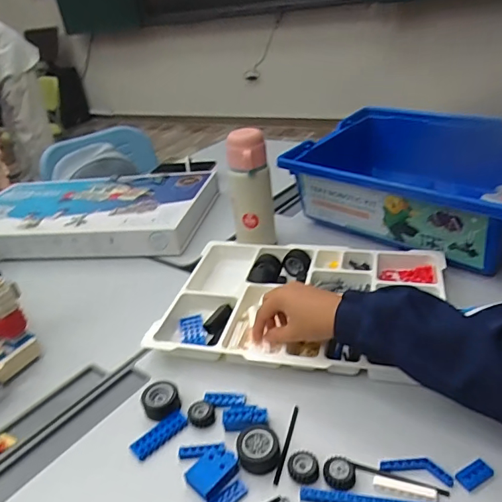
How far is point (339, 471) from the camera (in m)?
0.413
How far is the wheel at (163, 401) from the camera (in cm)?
51.1
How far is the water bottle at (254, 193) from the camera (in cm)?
75.7
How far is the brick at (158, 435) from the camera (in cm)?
48.2
